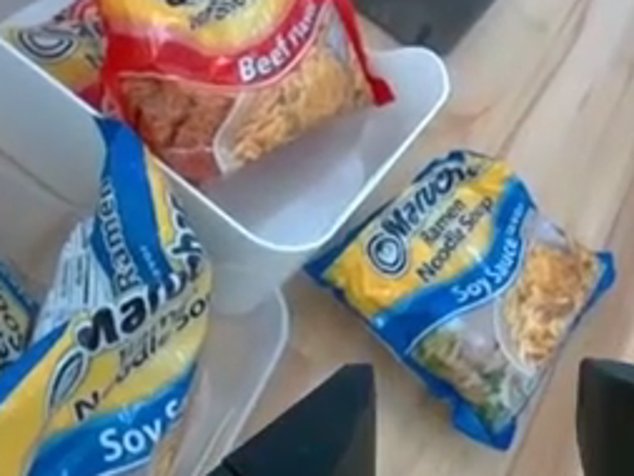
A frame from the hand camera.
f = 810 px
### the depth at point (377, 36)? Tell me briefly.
The z-distance from the camera to point (377, 36) is 48.8 cm.

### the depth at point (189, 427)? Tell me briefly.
The z-distance from the camera to point (189, 427) is 33.6 cm.

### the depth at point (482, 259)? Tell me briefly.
The z-distance from the camera to point (482, 259) is 38.6 cm.

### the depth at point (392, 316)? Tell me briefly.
The z-distance from the camera to point (392, 316) is 36.2 cm.

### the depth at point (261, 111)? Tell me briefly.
The z-distance from the camera to point (261, 111) is 33.4 cm.

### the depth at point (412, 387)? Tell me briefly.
The z-distance from the camera to point (412, 387) is 37.8 cm.

